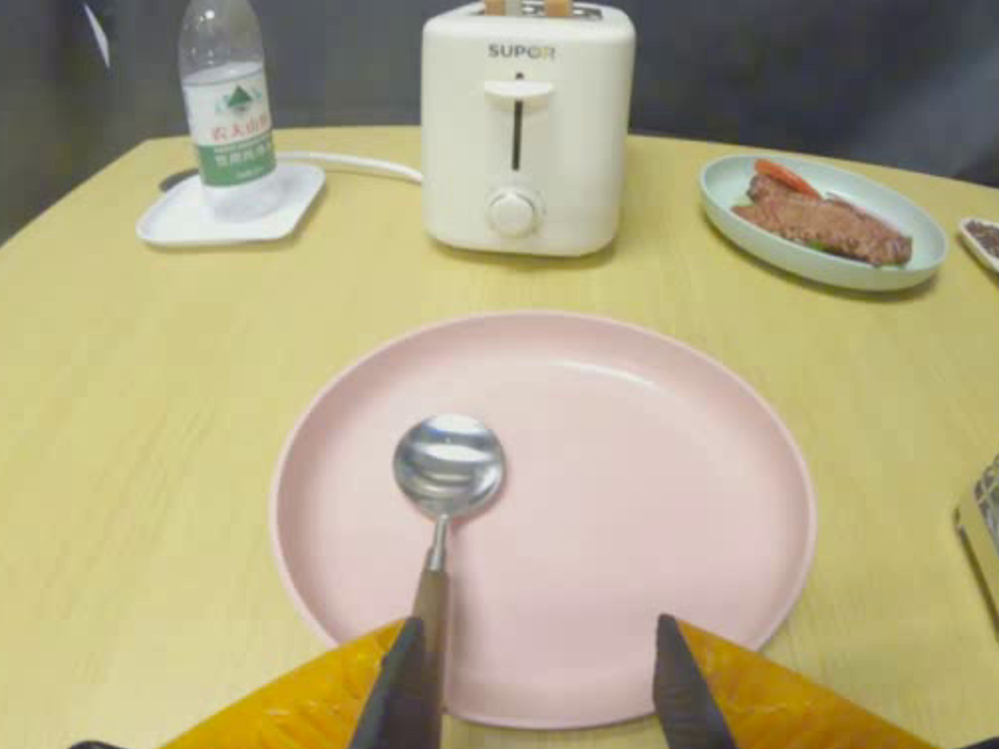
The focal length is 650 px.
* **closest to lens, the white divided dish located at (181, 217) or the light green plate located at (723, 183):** the white divided dish
